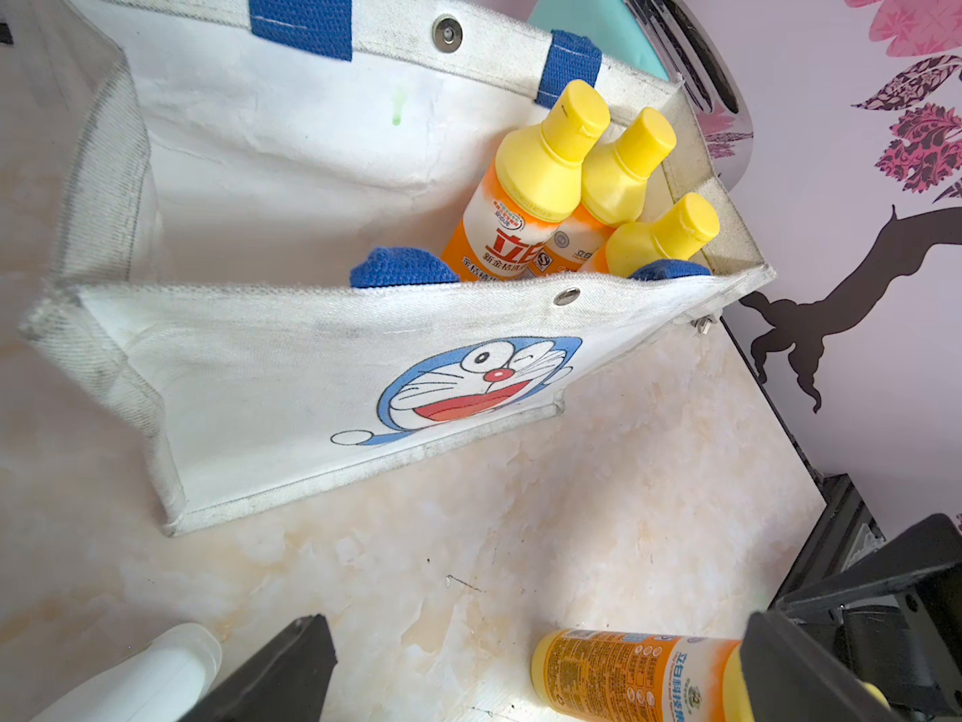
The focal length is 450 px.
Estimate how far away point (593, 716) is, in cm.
29.5
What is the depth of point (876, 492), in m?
0.690
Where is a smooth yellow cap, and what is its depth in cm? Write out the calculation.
Location: (576, 124)
Opposite edges: (554, 105), (597, 139)
Apparent size = √((597 - 554)² + (139 - 105)²) = 55 px
True size ≈ 2.7 cm
Distance = focal length · true size / apparent size = 450 · 2.7 / 55 = 22.1 cm
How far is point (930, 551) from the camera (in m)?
0.199
